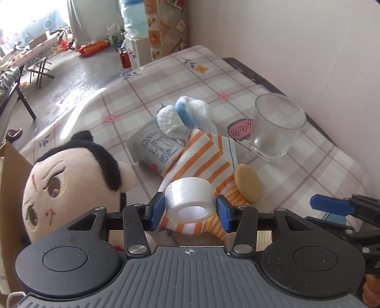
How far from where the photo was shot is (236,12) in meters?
0.466

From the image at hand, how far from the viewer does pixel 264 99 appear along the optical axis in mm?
229

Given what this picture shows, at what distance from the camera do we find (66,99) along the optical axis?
3.774 feet

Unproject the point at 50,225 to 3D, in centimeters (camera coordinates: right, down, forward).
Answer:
(-12.2, 6.0, 11.2)

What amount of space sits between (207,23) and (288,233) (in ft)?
2.746

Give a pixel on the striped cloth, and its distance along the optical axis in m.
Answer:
[204,156], 0.211 m

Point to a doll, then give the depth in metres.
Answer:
(71,180), 0.129 metres

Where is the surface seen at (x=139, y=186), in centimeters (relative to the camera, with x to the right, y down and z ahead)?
(-7.1, 4.1, 23.9)

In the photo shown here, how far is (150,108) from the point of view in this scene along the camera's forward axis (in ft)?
1.096

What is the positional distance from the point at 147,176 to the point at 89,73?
1.667 m

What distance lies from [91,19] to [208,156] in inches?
100.16

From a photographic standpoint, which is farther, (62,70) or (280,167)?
(62,70)

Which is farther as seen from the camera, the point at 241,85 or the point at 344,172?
the point at 241,85

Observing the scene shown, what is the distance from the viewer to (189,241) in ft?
0.632

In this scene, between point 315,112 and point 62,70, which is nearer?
point 315,112

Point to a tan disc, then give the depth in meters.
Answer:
(248,183), 0.213 meters

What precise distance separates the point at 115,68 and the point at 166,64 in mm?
1258

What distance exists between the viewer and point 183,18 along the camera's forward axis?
0.654 metres

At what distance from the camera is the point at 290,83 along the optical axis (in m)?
0.462

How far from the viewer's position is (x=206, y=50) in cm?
45.0
